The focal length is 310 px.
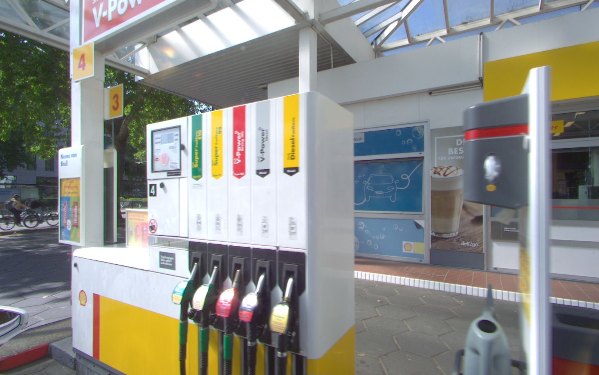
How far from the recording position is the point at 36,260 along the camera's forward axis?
24.5ft

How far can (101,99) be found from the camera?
3.00m

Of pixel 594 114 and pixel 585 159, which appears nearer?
pixel 594 114

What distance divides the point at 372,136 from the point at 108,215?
5346 millimetres

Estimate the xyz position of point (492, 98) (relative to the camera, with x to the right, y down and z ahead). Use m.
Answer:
(0.73, -0.34, 1.16)

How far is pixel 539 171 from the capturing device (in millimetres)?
9200

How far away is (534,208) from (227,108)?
5.85 meters

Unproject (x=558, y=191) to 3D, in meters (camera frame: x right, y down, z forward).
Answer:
(0.97, -0.01, 1.15)

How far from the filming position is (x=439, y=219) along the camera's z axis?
6054mm

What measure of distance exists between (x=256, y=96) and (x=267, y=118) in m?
0.11

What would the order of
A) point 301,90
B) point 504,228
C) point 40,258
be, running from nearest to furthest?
point 301,90 → point 504,228 → point 40,258

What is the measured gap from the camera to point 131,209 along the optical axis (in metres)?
2.59

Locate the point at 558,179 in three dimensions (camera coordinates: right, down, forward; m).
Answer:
(0.98, -0.05, 1.16)

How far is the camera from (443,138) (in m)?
6.02

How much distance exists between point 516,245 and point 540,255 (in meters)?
0.36

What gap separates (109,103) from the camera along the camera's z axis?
305cm

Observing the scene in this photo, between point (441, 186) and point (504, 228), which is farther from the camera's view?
point (441, 186)

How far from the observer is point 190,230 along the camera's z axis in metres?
14.0

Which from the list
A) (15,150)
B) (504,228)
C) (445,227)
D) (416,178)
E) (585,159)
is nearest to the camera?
(504,228)

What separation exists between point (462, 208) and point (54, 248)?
430 inches

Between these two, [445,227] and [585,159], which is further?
[585,159]

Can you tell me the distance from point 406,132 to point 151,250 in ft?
24.3

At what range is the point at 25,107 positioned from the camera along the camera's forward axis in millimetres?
12187
